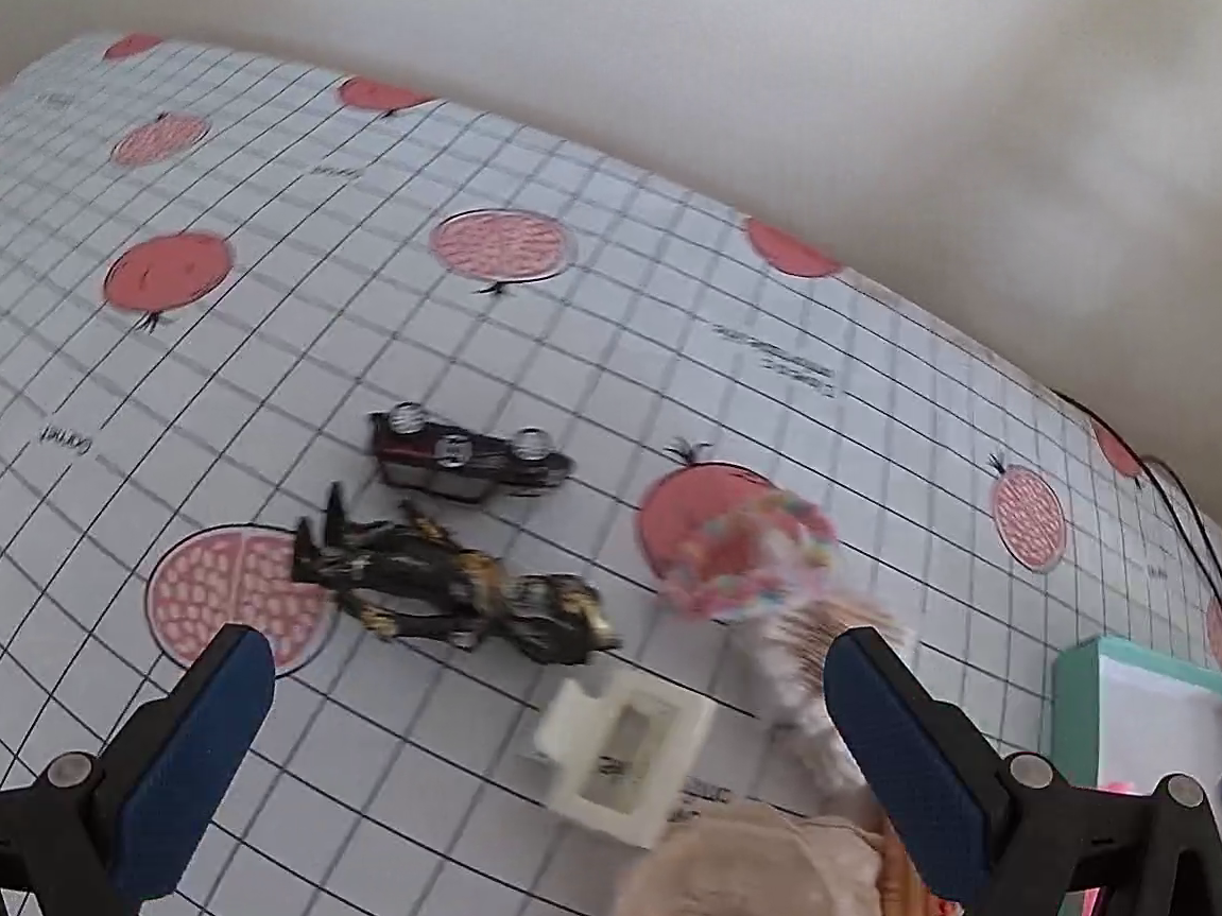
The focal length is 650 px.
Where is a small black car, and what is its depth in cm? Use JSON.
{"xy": [444, 460], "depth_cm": 21.9}
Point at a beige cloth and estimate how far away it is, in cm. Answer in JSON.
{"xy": [745, 863], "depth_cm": 15.6}
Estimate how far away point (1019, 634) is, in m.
0.245
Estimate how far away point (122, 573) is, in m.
0.202
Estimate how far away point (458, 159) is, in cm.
36.5
